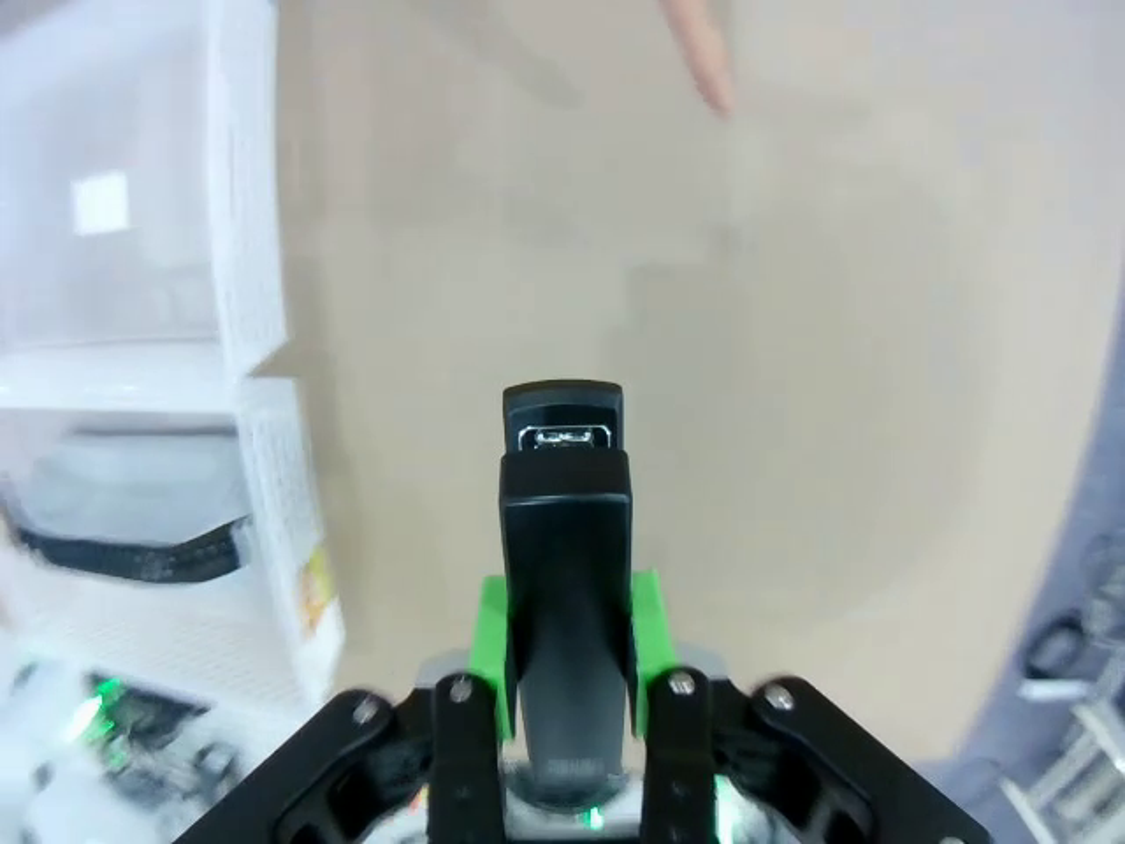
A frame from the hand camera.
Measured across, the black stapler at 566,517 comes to 24 mm.
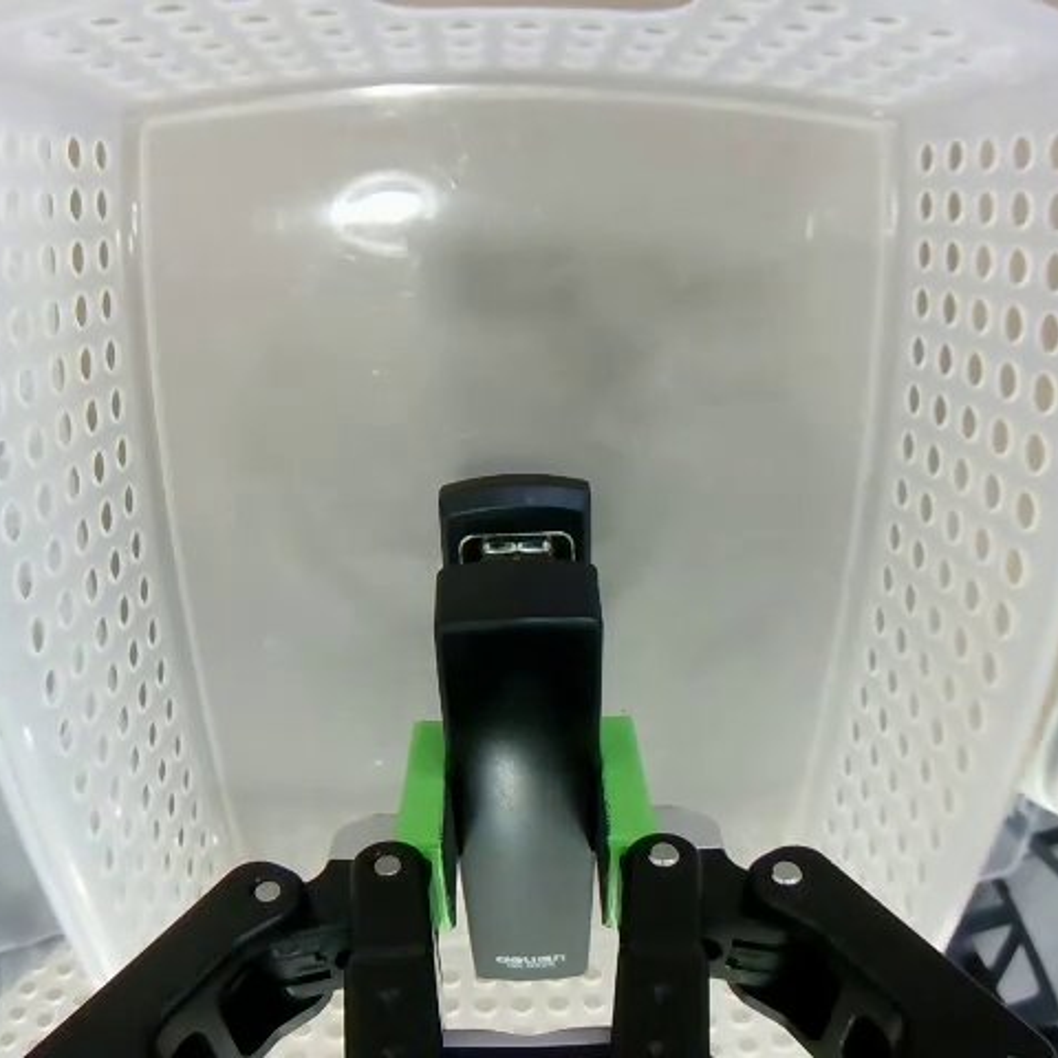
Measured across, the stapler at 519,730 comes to 25 mm.
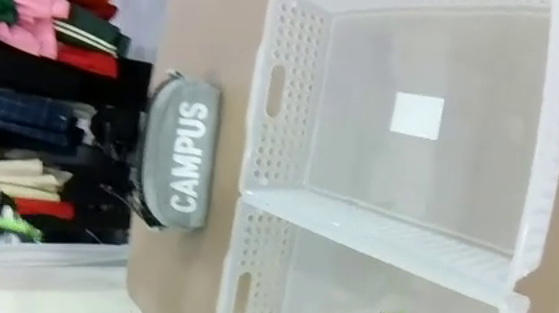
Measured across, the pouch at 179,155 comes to 104 mm.
